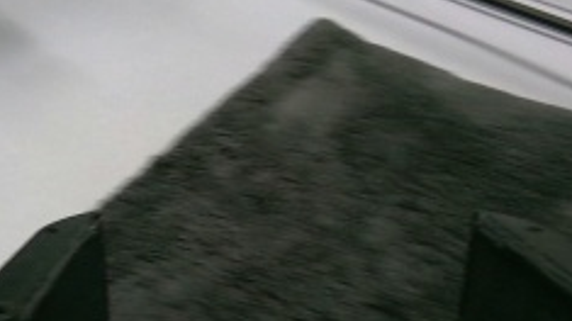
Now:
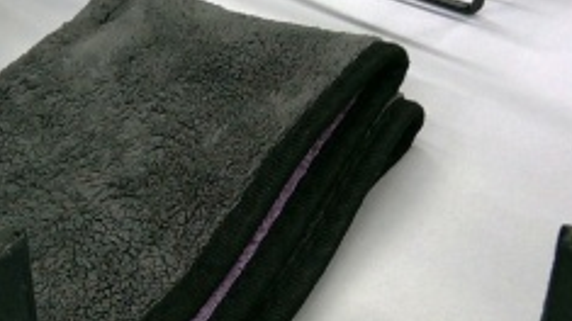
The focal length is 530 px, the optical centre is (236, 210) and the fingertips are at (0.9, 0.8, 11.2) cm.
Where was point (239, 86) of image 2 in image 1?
[517, 188]
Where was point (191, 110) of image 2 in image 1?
[457, 214]
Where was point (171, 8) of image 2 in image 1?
[390, 71]
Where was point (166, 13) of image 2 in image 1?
[385, 77]
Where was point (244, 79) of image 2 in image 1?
[521, 178]
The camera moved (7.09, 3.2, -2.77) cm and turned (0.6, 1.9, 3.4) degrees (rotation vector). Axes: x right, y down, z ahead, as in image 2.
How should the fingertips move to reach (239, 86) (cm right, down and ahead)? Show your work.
Same point in image 1: (517, 188)
Lens distortion: small
Corrected for the turn = (517, 188) rotated by (-0.6, -1.9, -3.4) degrees = (493, 178)
Shift in x = 493 − 239 = 254 px
Pixels from centre = 493 − 236 = 257 px
Depth = (focal length × move right − pixels from centre × move ahead) / shift = (530 × 7.09 − 257 × (-2.77)) / 254 = (3757.7 − (-711.89)) / 254 = 4469.59 / 254 = 17.6 cm
Right of the camera = (x − centre x) × depth / focal length = (239 − 236) × 17.6 / 530 = 0.1 cm
Down from the camera = (y − centre y) × depth / focal length = (86 − 210) × 17.6 / 530 = -4.1 cm
From the fingertips = (right, down, depth) − fingertips = (0.1, -4.1, 17.6) − (0.9, 0.8, 11.2) = (-0.8, -4.9, 6.4) cm
Between the fingers? no
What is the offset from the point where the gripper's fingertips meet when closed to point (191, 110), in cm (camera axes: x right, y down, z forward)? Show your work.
Same point in image 1: (457, 214)
Lens distortion: small
Corrected for the turn = (457, 214) rotated by (-0.6, -1.9, -3.4) degrees = (437, 207)
Shift in x = 437 − 191 = 246 px
Pixels from centre = 437 − 236 = 201 px
Depth = (focal length × move right − pixels from centre × move ahead) / shift = (530 × 7.09 − 201 × (-2.77)) / 246 = (3757.7 − (-556.77)) / 246 = 4314.47 / 246 = 17.5 cm
Right of the camera = (x − centre x) × depth / focal length = (191 − 236) × 17.5 / 530 = -1.5 cm
Down from the camera = (y − centre y) × depth / focal length = (110 − 210) × 17.5 / 530 = -3.3 cm
From the fingertips = (right, down, depth) − fingertips = (-1.5, -3.3, 17.5) − (0.9, 0.8, 11.2) = (-2.4, -4.1, 6.3) cm
Between the fingers? no
